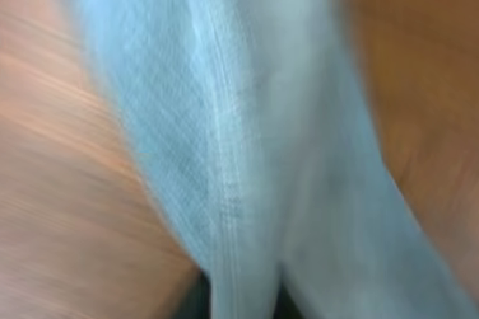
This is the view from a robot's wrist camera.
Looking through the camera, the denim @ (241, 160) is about 21.9cm away.
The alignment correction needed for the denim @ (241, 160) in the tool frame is 0.1cm right and 3.6cm down.
